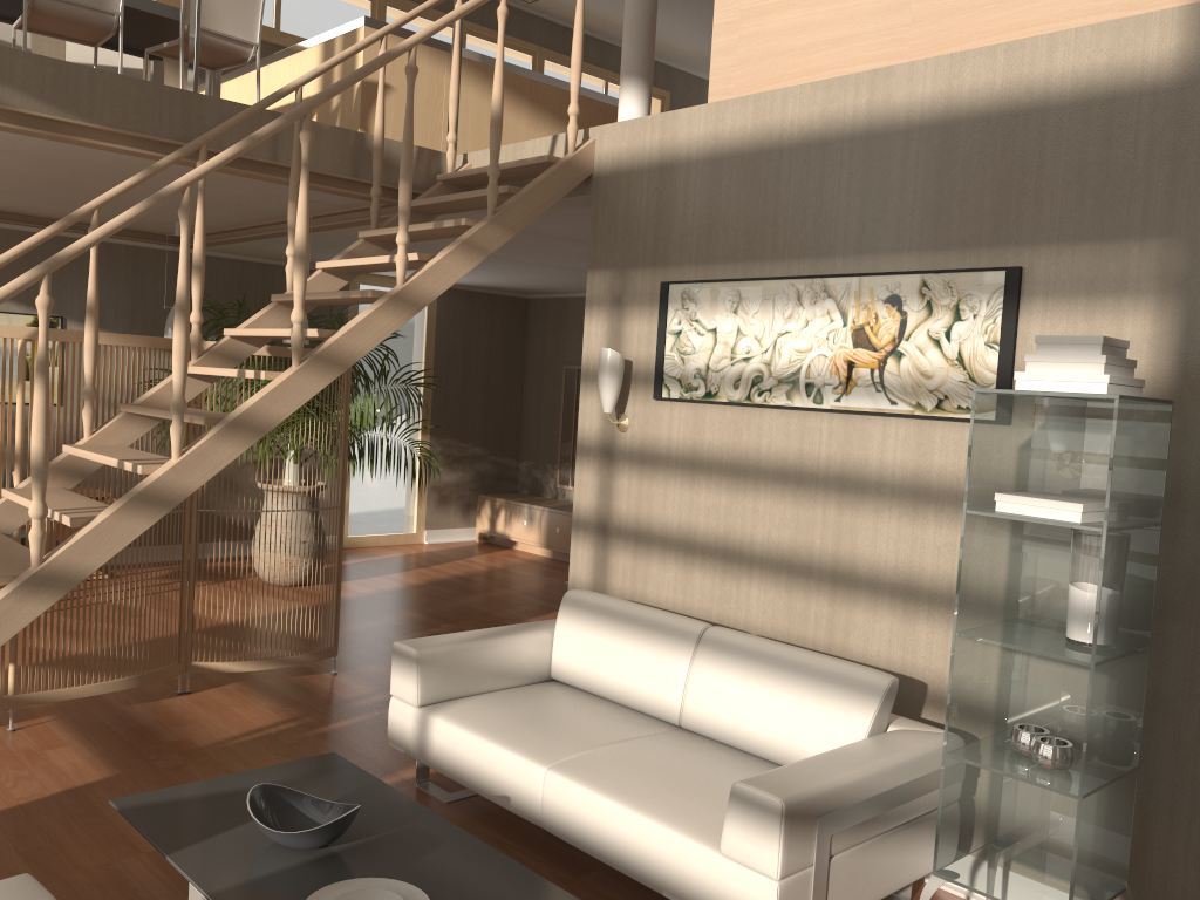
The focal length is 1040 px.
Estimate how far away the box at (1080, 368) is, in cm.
263.6
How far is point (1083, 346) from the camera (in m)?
2.609
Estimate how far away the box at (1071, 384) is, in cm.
263.6
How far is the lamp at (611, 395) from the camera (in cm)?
443.4
